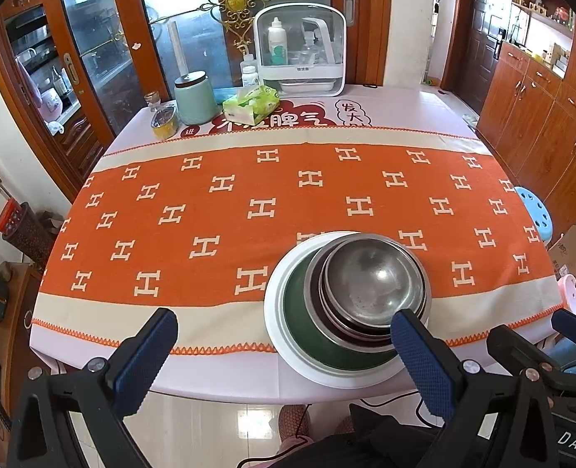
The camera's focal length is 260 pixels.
What is the distance between the camera and the spot at pixel 459,96? Use a full sentence.
Answer: The distance between the lens and the spot at pixel 459,96 is 2.450 meters.
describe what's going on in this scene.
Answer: a table covered with an orange and white patterned cloth stands in a room with a tiled floor and wooden cabinets. a stack of dishes sits near the front edge, and a few containers and bottles are gathered at the far end. black gripper fingers reach in from the bottom of the view.
distance from camera to the spot at pixel 460,208? Use a full sentence.
Answer: From the lens, the spot at pixel 460,208 is about 0.433 meters away.
the depth at the white plate near 279,323? Use a full sentence.
Answer: The depth at the white plate near 279,323 is 0.313 meters.
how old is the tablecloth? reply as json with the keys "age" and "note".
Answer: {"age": null, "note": "can't tell the age from a photo"}
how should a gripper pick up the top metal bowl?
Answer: pinch its rim gently from above and lift straight up so the dishes under it don't shift.
